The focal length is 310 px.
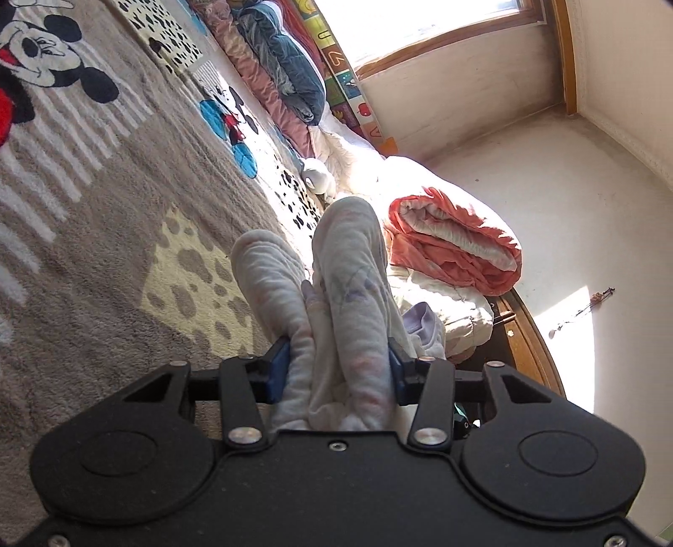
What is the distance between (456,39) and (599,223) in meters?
1.284

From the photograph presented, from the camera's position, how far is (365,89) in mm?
1527

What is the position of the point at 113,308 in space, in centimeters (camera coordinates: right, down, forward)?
(-14.7, 2.4, 16.6)

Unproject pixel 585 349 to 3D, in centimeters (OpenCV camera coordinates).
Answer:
(105.7, 33.1, 101.0)

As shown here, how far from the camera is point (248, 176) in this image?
20.92 inches

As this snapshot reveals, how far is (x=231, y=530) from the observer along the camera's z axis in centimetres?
3.5

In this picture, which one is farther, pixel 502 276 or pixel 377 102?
pixel 377 102

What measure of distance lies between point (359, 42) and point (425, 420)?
1789 mm

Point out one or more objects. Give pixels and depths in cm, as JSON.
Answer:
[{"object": "grey cartoon-mouse blanket", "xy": [105, 219], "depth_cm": 18.5}]

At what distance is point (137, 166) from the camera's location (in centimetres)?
24.3

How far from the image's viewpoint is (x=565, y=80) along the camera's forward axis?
4.736 feet

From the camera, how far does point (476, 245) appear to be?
97.7 cm

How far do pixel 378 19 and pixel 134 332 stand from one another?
1768 mm

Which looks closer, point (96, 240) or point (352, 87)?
point (96, 240)

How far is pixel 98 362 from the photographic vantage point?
137mm

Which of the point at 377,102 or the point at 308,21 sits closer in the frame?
the point at 308,21

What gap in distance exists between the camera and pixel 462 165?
1.828 m

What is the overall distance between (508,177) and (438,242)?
3.476ft
